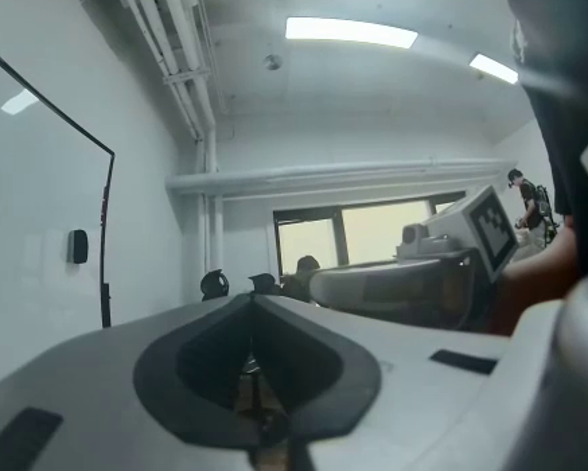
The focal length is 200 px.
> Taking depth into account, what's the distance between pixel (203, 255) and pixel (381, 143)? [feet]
9.6 ft
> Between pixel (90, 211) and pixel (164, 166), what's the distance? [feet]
5.1 ft
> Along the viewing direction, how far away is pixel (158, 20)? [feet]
2.2 ft
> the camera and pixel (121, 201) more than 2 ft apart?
yes
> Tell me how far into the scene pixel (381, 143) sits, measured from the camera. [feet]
9.3 ft
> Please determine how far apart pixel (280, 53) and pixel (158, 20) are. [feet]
4.8 ft
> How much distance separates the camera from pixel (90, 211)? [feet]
1.7 ft
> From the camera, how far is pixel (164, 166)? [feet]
5.8 ft
